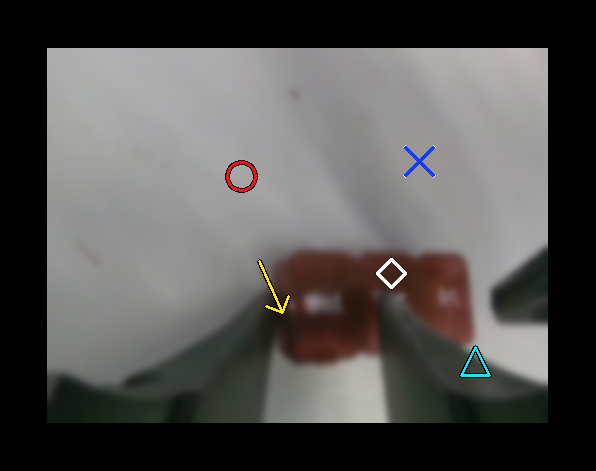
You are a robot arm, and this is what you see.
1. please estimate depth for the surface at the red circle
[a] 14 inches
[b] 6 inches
[b] 6 inches
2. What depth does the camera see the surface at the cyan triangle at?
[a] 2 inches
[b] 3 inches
[b] 3 inches
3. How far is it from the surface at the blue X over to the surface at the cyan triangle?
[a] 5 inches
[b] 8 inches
[a] 5 inches
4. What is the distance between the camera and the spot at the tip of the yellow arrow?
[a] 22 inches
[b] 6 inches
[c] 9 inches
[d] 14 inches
[b] 6 inches
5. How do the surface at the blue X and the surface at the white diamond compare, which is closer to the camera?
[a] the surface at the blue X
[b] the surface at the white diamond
[b] the surface at the white diamond
